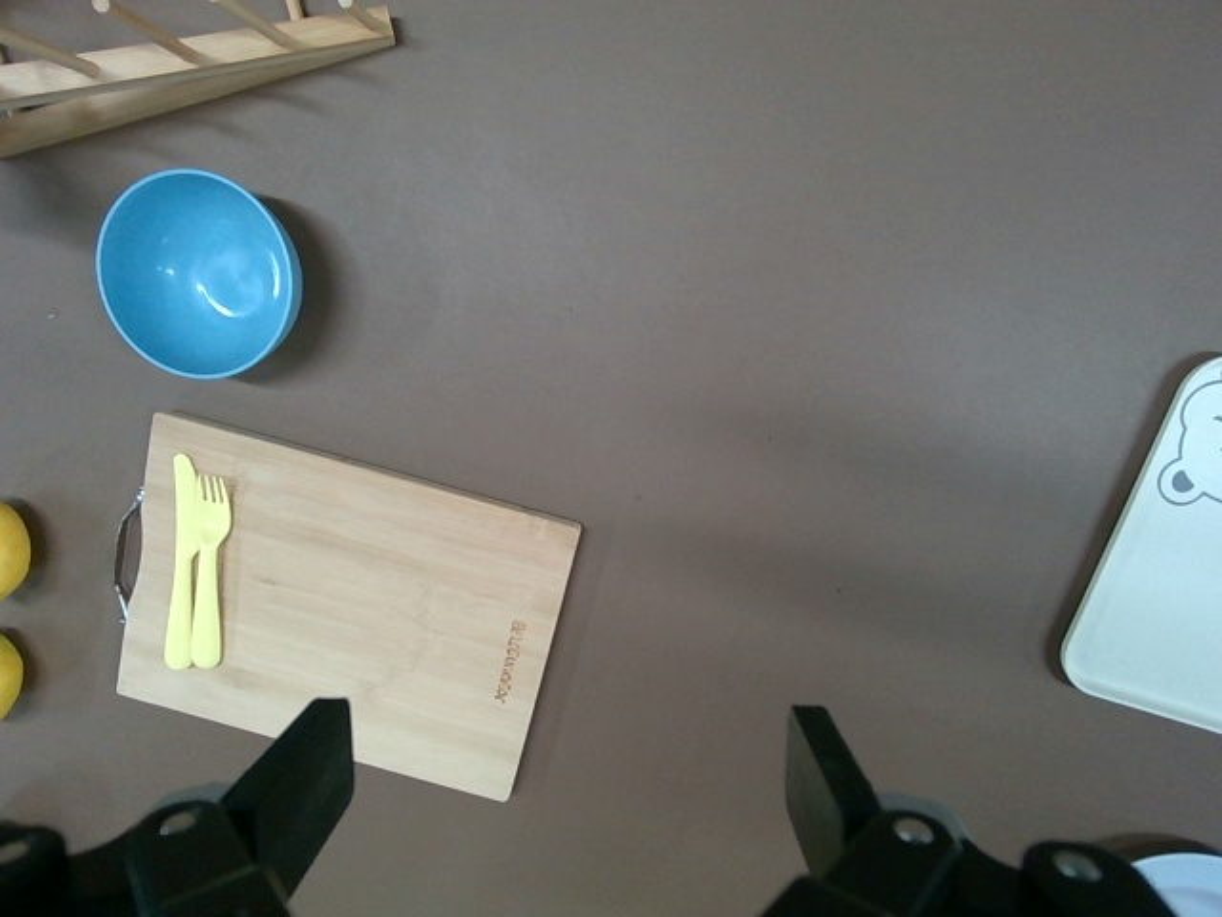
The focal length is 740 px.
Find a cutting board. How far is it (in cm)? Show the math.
Pixel: (396, 593)
Endpoints: (142, 551), (544, 664)
Apparent size = sqrt((544 - 142)^2 + (664 - 551)^2) = 418 px
Real size: about 32.4 cm
Distance = focal length * real size / apparent size = 740 * 32.4 / 418 = 57.4 cm
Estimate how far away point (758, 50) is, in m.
0.492
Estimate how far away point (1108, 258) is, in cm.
50.7
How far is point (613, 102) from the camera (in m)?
0.503
